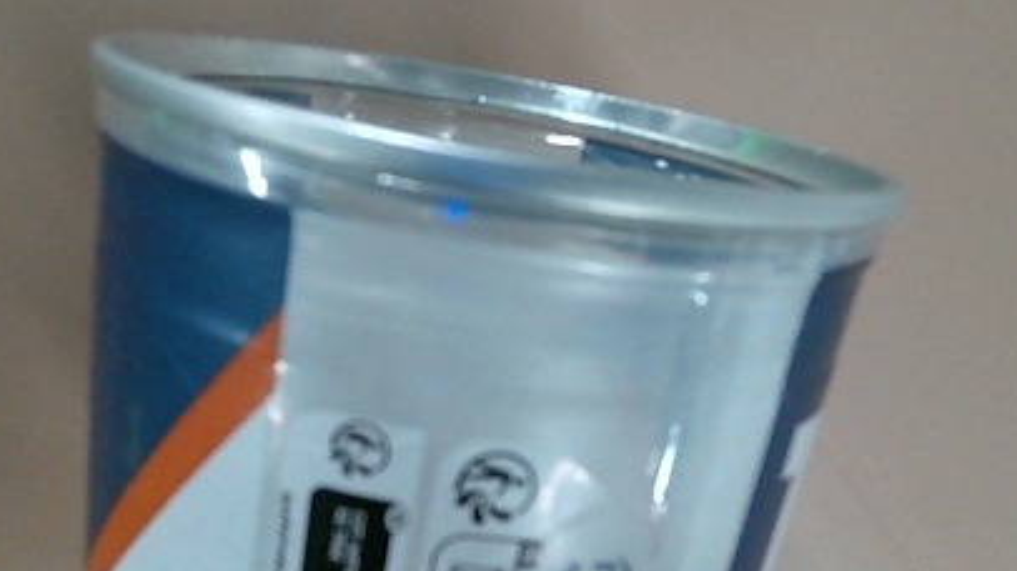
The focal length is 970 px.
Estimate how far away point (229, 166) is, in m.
0.08
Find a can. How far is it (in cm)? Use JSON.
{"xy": [462, 361], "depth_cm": 8.4}
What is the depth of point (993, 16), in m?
0.21
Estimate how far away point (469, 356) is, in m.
0.08
